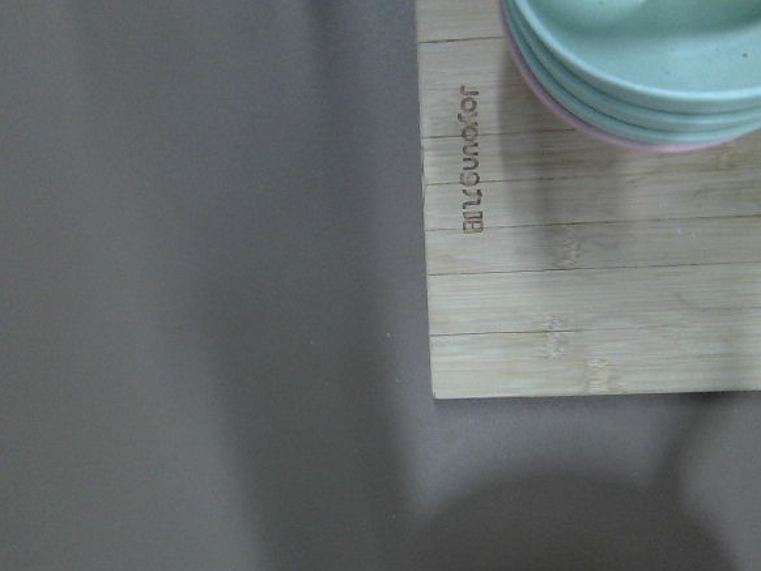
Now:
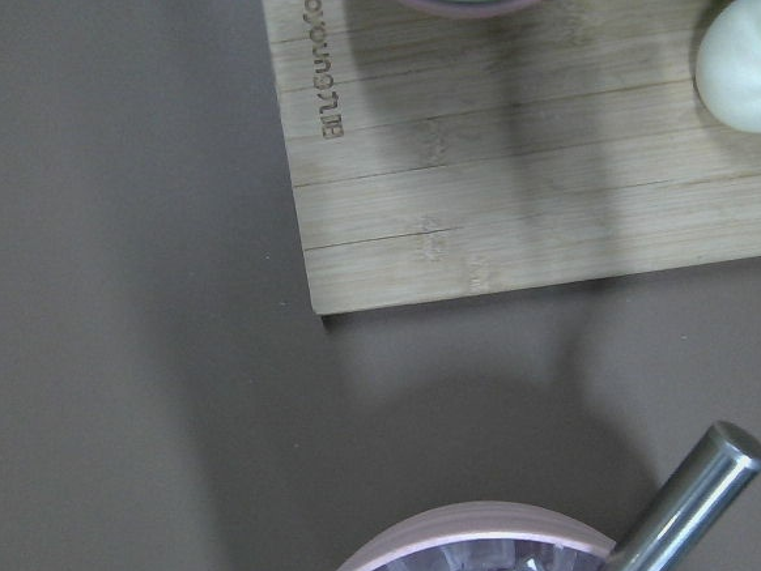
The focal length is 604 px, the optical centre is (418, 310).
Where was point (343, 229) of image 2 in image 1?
[471, 319]
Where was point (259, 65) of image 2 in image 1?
[403, 152]
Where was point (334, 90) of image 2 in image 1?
[478, 188]
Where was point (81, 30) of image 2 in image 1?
[233, 100]
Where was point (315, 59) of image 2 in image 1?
[464, 157]
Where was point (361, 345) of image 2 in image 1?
[470, 427]
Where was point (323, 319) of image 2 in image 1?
[439, 402]
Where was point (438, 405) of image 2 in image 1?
[538, 493]
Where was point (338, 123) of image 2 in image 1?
[479, 219]
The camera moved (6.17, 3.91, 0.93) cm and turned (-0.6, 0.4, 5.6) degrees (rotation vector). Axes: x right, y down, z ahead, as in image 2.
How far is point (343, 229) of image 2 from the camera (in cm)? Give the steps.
In image 1: (471, 319)
Lens distortion: small
Without the rotation = (471, 319) rotated by (0.6, -0.4, -5.6) degrees = (467, 308)
Shift in x = 467 − 343 = 124 px
Pixels from centre = 467 − 418 = 49 px
Depth = (focal length × move right − pixels from centre × move ahead) ÷ shift = (604 × 6.17 − 49 × 0.93) ÷ 124 = (3726.68 − 45.57) ÷ 124 = 3681.11 ÷ 124 = 29.7 cm
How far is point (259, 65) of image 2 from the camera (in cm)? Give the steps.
In image 1: (403, 152)
Lens distortion: small
Without the rotation = (403, 152) rotated by (0.6, -0.4, -5.6) degrees = (383, 148)
Shift in x = 383 − 259 = 124 px
Pixels from centre = 383 − 418 = -35 px
Depth = (focal length × move right − pixels from centre × move ahead) ÷ shift = (604 × 6.17 − (-35) × 0.93) ÷ 124 = (3726.68 − (-32.55)) ÷ 124 = 3759.23 ÷ 124 = 30.3 cm
